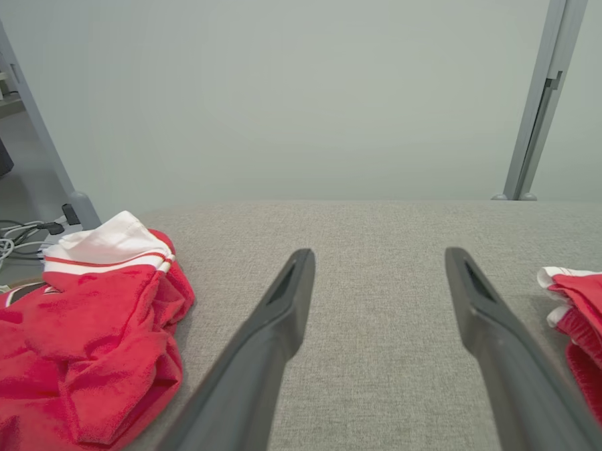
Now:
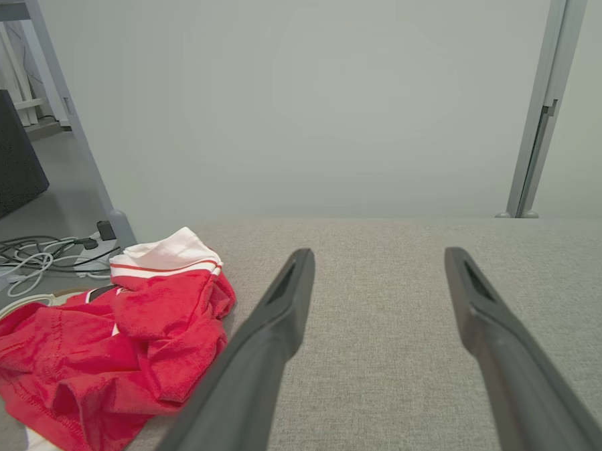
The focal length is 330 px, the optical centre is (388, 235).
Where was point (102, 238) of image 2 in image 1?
[68, 222]
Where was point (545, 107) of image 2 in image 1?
[548, 80]
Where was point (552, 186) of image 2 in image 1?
[552, 166]
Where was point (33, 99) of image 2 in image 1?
out of view
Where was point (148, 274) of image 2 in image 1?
[82, 270]
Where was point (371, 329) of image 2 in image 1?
[359, 335]
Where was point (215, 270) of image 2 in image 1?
[163, 265]
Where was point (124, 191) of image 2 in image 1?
[85, 171]
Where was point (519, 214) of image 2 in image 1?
[517, 196]
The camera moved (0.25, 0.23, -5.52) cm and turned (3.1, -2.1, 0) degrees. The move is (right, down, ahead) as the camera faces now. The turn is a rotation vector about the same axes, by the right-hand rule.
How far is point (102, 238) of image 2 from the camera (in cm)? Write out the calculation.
Match in image 1: (68, 222)
Lens distortion: too large to triangulate
Estimated depth ~ 107.4 cm
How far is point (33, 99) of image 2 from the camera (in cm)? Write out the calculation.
Match in image 1: out of view, so can't triangulate
Estimated depth ~ 248.1 cm
